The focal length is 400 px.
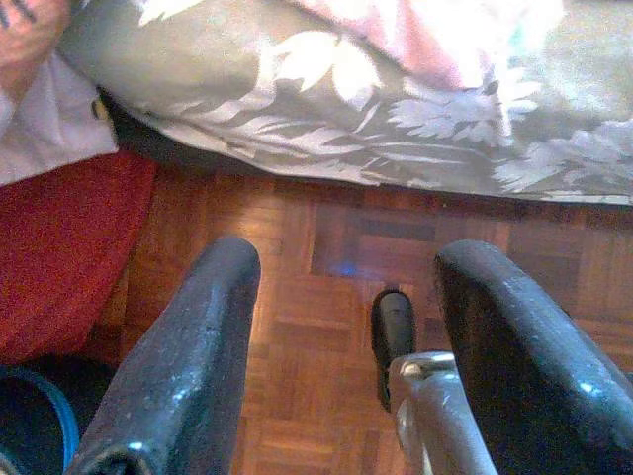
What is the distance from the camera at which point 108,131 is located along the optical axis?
0.354 metres

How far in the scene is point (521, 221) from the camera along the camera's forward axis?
0.671 m

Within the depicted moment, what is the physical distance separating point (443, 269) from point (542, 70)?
0.241 meters

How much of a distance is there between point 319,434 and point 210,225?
41.4 cm

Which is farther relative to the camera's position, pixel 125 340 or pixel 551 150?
pixel 125 340

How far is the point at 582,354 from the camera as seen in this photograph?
2.30 inches

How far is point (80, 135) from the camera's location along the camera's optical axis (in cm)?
33.1

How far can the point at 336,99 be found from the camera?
0.299 m

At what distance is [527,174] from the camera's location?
0.400 meters

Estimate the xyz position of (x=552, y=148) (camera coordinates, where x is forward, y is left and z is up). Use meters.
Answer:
(0.336, -0.203, 0.075)

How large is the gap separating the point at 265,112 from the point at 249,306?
267 mm

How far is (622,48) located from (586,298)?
1.784 ft

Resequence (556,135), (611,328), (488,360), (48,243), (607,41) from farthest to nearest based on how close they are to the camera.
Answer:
(611,328)
(48,243)
(556,135)
(607,41)
(488,360)

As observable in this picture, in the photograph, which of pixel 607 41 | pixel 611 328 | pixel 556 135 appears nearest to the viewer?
pixel 607 41

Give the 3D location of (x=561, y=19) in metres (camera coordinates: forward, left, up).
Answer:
(0.250, -0.157, 0.139)

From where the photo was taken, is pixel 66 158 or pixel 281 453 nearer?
pixel 66 158

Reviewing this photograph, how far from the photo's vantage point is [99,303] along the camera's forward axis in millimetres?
624

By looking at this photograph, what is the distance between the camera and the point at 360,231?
68.0 centimetres

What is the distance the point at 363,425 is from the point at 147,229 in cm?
51.0

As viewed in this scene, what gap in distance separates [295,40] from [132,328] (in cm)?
61.7

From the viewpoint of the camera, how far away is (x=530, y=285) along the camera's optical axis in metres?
0.073

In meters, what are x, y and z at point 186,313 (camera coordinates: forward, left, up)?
(0.065, 0.021, -0.013)

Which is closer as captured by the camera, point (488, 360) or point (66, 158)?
point (488, 360)
